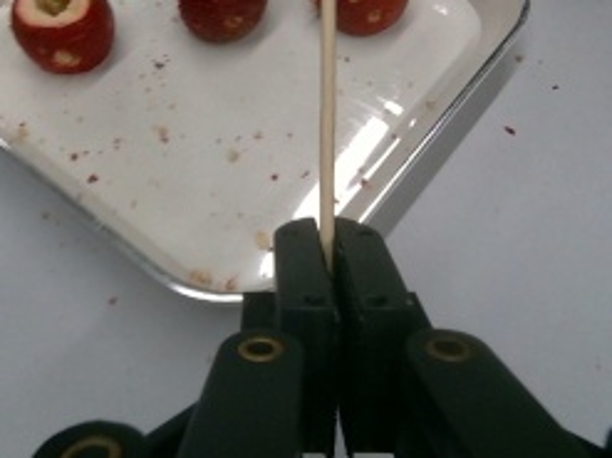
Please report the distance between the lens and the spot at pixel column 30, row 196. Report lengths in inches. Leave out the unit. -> 5.8
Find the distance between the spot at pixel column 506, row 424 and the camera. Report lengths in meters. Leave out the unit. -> 0.057
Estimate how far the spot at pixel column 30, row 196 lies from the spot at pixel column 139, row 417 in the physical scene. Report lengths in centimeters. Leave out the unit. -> 7.0
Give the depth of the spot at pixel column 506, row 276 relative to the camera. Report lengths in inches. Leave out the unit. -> 5.9
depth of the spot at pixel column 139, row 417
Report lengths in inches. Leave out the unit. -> 5.0
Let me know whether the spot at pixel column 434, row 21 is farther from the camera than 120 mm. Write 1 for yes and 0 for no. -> 1
